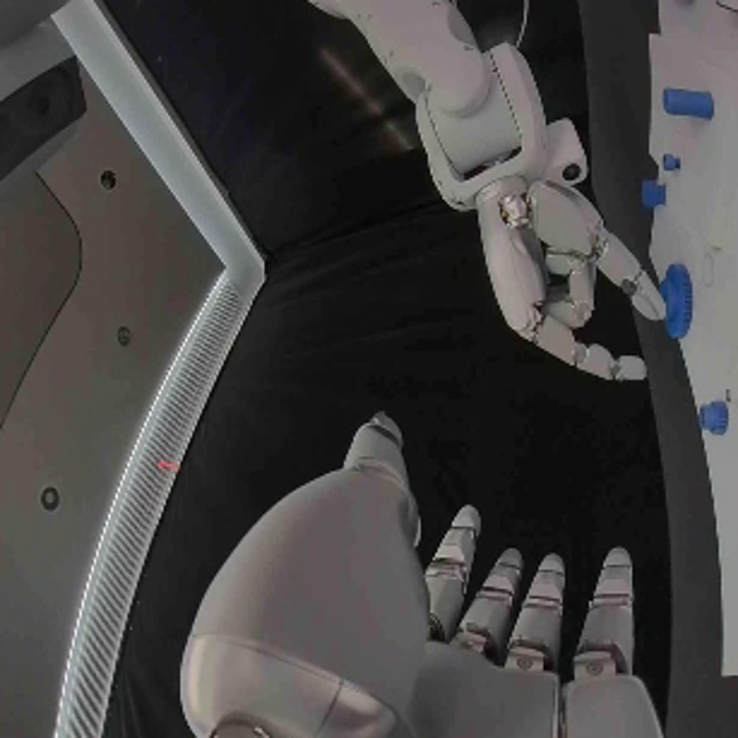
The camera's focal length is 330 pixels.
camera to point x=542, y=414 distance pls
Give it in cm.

69.1

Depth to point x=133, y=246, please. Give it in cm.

120.6

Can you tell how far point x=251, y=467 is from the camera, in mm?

1075

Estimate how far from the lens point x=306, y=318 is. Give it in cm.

139.4

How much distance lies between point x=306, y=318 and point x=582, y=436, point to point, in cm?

111.8

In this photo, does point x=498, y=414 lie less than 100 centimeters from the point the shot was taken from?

yes

